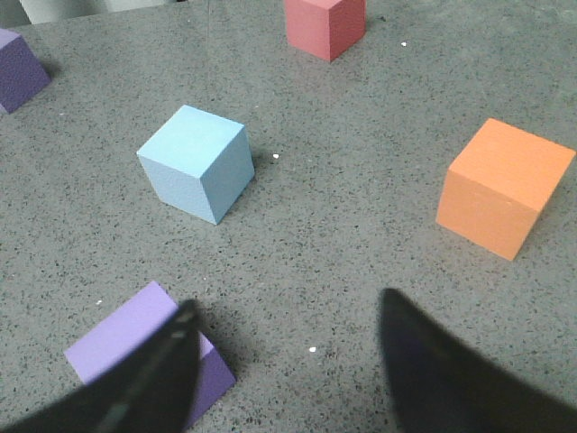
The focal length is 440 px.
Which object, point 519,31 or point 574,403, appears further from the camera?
point 519,31

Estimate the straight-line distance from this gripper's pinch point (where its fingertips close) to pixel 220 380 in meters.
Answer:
0.171

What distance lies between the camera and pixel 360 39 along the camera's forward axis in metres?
0.499

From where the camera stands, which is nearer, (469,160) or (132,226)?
(469,160)

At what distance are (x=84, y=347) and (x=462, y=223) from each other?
25.8cm

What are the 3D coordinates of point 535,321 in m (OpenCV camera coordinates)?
(0.161, 0.074, 0.289)

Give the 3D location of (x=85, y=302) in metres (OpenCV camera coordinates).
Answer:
(-0.149, 0.072, 0.333)

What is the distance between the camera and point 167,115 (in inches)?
17.90

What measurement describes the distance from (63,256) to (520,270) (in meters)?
0.346

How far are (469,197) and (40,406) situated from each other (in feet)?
1.027

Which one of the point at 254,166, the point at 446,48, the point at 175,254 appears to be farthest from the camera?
the point at 446,48

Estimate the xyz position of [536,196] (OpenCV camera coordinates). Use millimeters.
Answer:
(153, -6, 273)

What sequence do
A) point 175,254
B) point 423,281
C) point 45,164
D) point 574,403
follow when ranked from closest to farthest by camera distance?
1. point 574,403
2. point 423,281
3. point 175,254
4. point 45,164

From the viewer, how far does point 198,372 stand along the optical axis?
10.9cm

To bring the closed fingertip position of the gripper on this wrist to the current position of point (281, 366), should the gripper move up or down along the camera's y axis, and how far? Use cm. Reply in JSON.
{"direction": "down", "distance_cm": 7.2}

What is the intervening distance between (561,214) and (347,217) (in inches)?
6.22

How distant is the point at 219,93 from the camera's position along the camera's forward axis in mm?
467

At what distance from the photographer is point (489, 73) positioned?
44.1 cm

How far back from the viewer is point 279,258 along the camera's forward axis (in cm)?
33.8

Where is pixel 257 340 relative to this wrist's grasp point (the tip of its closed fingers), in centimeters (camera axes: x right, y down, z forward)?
(-2.2, 5.9, 18.4)

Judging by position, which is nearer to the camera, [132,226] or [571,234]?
[571,234]

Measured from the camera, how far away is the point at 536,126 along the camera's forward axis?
391 mm

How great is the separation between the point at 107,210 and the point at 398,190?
24.7cm

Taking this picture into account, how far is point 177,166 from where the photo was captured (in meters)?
0.325

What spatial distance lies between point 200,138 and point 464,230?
20.9 centimetres

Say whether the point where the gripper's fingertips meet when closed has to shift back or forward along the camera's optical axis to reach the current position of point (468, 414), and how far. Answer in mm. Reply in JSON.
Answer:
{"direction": "back", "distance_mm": 53}

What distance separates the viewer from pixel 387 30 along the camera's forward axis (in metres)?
0.503
